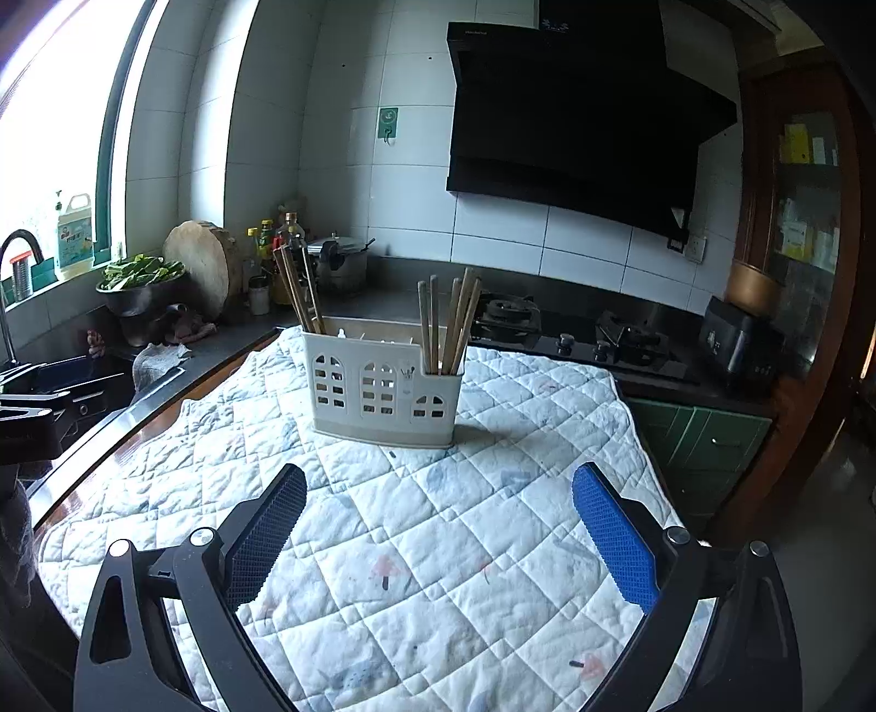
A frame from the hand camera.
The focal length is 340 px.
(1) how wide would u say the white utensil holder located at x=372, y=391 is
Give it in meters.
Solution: 0.183 meters
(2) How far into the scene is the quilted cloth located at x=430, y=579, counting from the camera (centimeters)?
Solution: 26.0 centimeters
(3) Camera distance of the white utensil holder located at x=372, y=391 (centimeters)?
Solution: 38.8 centimeters
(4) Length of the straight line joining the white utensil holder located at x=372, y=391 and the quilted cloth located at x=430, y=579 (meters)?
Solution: 0.218 meters
